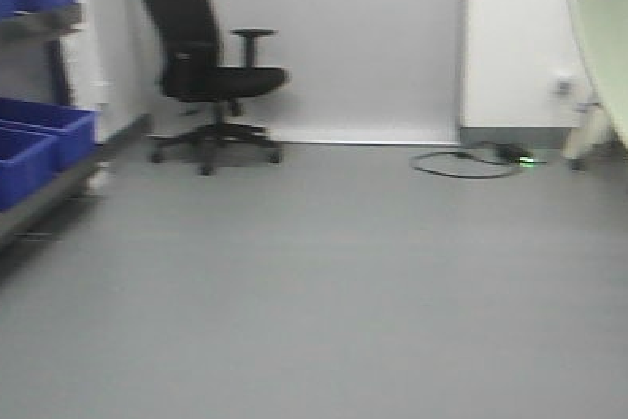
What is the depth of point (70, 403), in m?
1.842
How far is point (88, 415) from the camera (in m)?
1.797
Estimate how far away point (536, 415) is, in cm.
173.3
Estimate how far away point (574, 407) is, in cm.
176.4
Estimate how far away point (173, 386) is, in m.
1.879
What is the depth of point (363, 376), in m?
1.920
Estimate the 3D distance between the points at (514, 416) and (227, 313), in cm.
86.6
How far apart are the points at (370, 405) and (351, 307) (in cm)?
53.6
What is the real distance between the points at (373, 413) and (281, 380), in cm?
26.8
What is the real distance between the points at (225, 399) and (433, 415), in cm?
48.1
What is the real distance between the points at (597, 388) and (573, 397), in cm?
7.8
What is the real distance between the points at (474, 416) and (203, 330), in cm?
81.1
